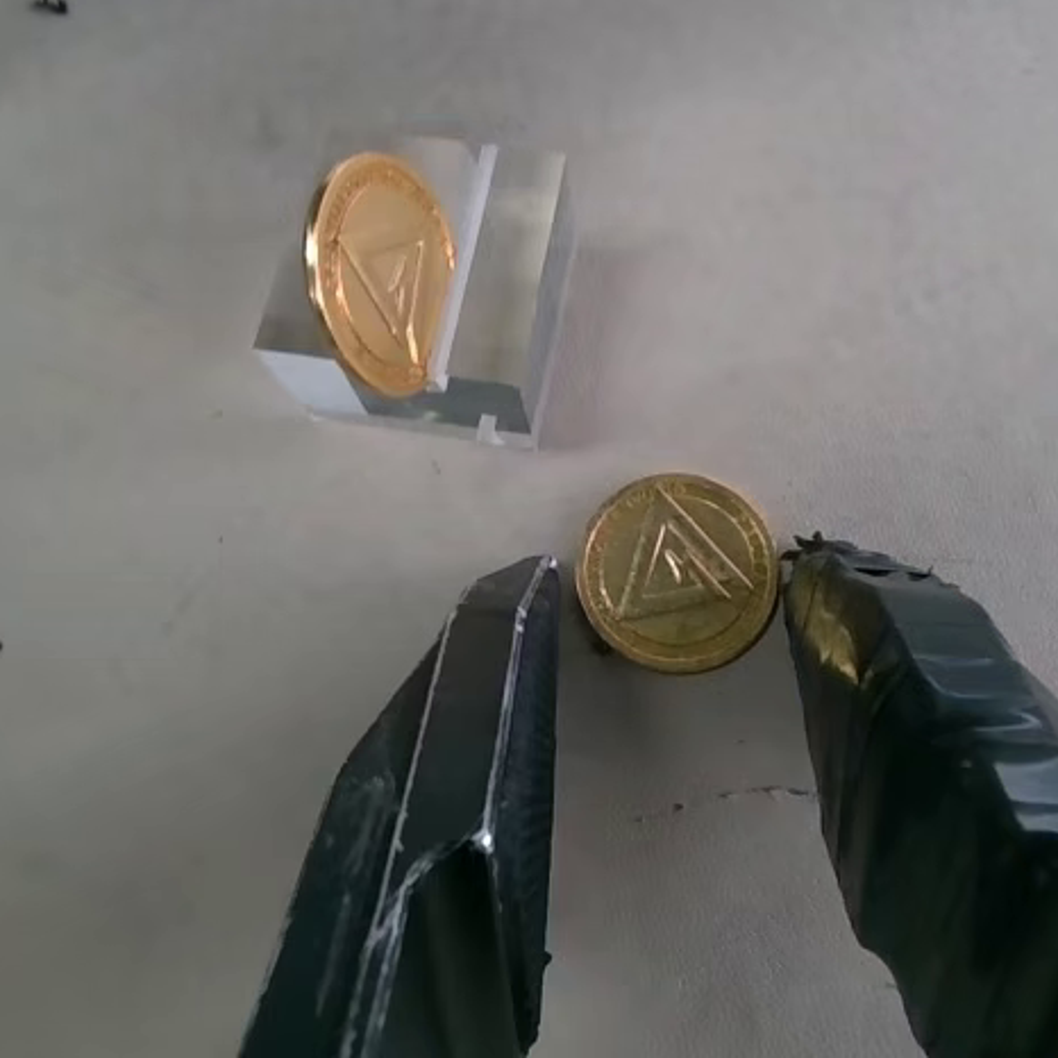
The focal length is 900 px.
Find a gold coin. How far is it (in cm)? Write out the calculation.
Location: (677, 575)
Endpoints: (577, 573), (777, 573)
Apparent size = 777 - 577 = 200 px
True size ≈ 2.2 cm
Depth = focal length * true size / apparent size = 900 * 2.2 / 200 = 9.9 cm
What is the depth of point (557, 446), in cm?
11.0
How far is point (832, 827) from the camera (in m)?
0.078
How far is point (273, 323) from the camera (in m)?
0.098
